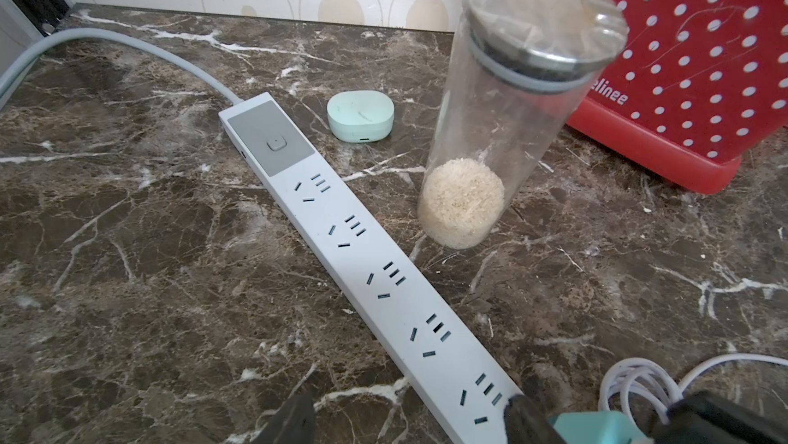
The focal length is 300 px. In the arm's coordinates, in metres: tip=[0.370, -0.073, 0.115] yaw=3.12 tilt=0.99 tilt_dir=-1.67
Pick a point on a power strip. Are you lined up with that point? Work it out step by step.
Power strip: pixel (457, 377)
Where the gripper would land if it went straight down: (387, 416)
Gap right in the picture ≈ 0.038 m
Gap up in the picture ≈ 0.018 m
Picture right, in the arm's axes = (cos(yaw), sin(yaw)) = (cos(3.12), sin(3.12)) = (-1.000, 0.022)
Picture up, in the arm's axes = (-sin(yaw), cos(yaw)) = (-0.022, -1.000)
Move = gap right × picture right + gap up × picture up = 0.038 × (-1.000, 0.022) + 0.018 × (-0.022, -1.000) = (-0.038, -0.017) m
Goal = tip + move = (0.370, -0.073) + (-0.038, -0.017) = (0.332, -0.090) m
Length of the move = √((-0.038)² + (-0.017)²) = 0.042 m
Lined up (within 0.02 m)? 0.042 ≥ 0.02, so no
